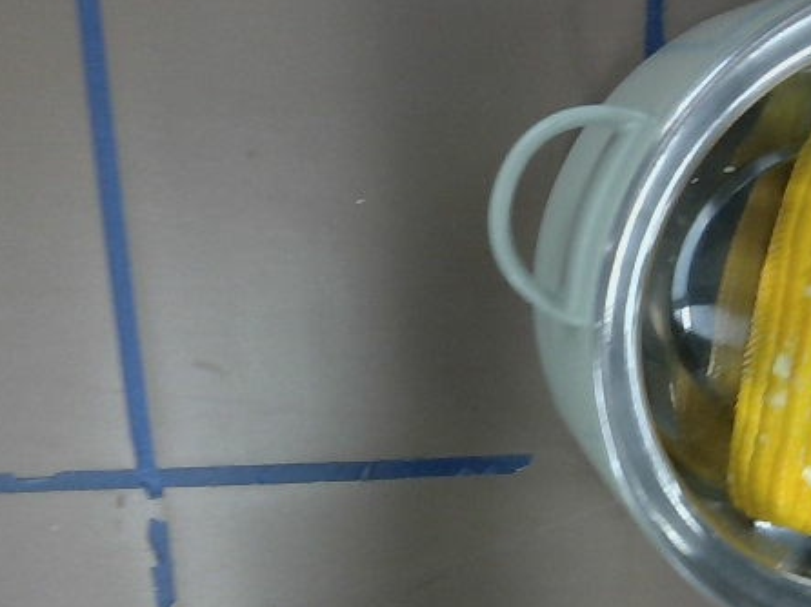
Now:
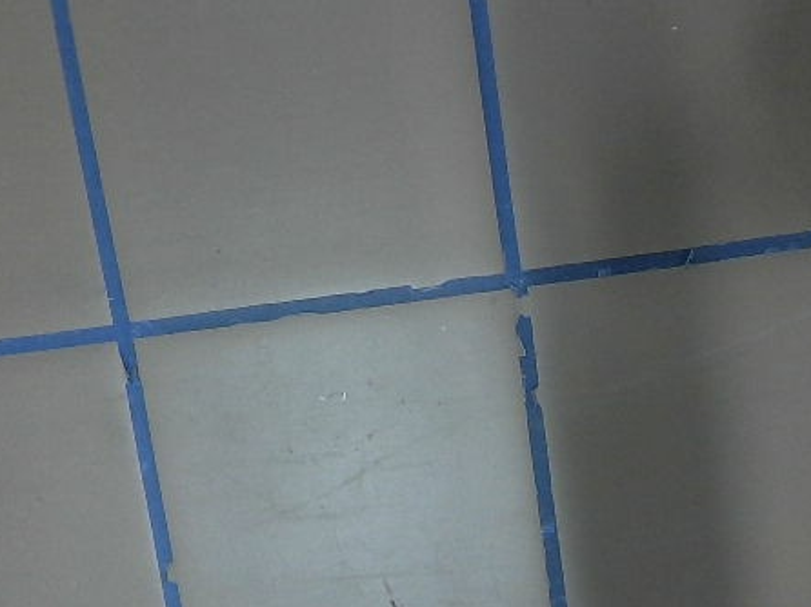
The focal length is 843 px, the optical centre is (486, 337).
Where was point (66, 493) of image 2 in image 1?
out of view
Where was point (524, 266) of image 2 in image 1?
[160, 463]
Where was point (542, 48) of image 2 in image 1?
[193, 203]
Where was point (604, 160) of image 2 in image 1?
[267, 349]
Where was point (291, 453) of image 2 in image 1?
out of view
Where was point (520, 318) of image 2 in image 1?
[153, 523]
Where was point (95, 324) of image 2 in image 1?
out of view
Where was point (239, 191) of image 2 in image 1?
out of view
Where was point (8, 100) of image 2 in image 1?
out of view
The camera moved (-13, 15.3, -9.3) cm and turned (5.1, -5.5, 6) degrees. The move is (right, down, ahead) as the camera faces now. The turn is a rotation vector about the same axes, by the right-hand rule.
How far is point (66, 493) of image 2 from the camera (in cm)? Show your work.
In image 1: out of view, so can't triangulate
Depth by eye ≈ 52.1 cm
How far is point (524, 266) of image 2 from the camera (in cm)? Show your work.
In image 1: (160, 463)
Lens distortion: small
Corrected for the turn = (160, 463) rotated by (-5.1, 5.5, -6) degrees = (263, 565)
Parallax in y = 565 − 266 = 299 px
Pixels from centre = 565 − 337 = 228 px
Depth = (focal length × move down − pixels from centre × move ahead) ÷ parallax = (843 × 15.3 − 228 × (-9.3)) ÷ 299 = (12897.9 − (-2120.4)) ÷ 299 = 15018.3 ÷ 299 = 50.2 cm
